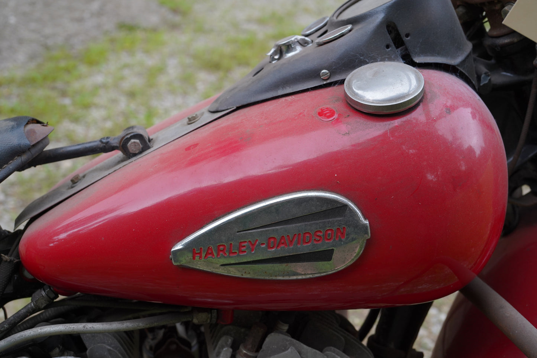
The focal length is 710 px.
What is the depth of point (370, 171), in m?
0.75
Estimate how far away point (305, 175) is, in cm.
75.0
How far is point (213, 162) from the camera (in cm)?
77.6
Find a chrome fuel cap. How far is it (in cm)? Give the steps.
Pixel: (384, 87)
Edge pixels: (345, 90), (423, 84)
Size in the image = √((423 − 345)² + (90 − 84)²) = 78 px
Physical size ≈ 8.5 cm
Distance = focal length × physical size / size in the image = 710 × 8.5 / 78 = 77.4 cm
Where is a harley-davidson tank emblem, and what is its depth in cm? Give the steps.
Pixel: (279, 238)
Edge pixels: (171, 254), (368, 225)
Size in the image = √((368 − 171)² + (254 − 225)²) = 199 px
Physical size ≈ 21.1 cm
Distance = focal length × physical size / size in the image = 710 × 21.1 / 199 = 75.3 cm
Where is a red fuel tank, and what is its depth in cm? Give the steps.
Pixel: (294, 209)
Edge pixels: (23, 250), (504, 175)
Size in the image = √((504 − 23)² + (250 − 175)²) = 487 px
Physical size ≈ 52.7 cm
Distance = focal length × physical size / size in the image = 710 × 52.7 / 487 = 76.8 cm
